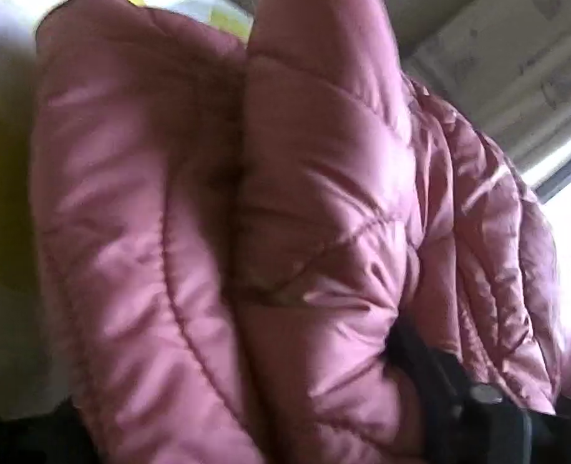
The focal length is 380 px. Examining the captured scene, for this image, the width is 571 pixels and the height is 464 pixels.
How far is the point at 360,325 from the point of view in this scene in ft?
0.275

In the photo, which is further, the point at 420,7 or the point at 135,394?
the point at 420,7

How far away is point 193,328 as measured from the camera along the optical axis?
0.251ft

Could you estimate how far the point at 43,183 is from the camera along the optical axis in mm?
73

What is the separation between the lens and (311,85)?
84 mm

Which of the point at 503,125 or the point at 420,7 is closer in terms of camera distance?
the point at 503,125

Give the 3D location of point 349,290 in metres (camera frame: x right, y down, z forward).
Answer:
(0.014, 0.013, 0.084)

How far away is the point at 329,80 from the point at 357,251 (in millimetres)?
40

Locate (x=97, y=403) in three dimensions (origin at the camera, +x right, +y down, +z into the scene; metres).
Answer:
(-0.037, 0.034, 0.065)

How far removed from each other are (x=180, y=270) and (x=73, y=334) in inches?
1.05

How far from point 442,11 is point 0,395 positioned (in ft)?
4.779

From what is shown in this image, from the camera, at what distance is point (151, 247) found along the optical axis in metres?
0.078

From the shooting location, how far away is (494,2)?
34.00 inches

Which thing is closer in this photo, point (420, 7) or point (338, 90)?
point (338, 90)

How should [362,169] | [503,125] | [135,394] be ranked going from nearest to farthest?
1. [135,394]
2. [362,169]
3. [503,125]

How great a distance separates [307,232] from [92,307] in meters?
0.048

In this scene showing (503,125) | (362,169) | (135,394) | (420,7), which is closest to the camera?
(135,394)

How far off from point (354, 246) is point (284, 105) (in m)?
0.036

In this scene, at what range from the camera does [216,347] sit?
0.078 metres

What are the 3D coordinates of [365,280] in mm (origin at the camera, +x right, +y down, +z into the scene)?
(18, 11, 86)

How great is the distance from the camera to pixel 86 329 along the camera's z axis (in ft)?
0.223

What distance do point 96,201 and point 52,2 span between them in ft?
0.578

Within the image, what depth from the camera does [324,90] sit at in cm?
8.4
